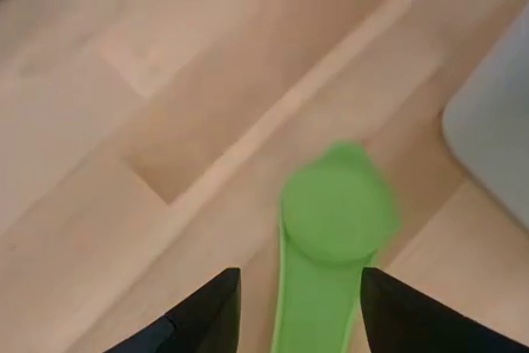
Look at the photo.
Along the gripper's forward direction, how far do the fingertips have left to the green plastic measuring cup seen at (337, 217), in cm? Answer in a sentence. To be level with the green plastic measuring cup seen at (337, 217), the gripper must still advance 6.2 centimetres.
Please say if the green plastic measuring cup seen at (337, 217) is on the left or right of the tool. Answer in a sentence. Aligning the TCP with the green plastic measuring cup seen at (337, 217) requires a shift to the right.
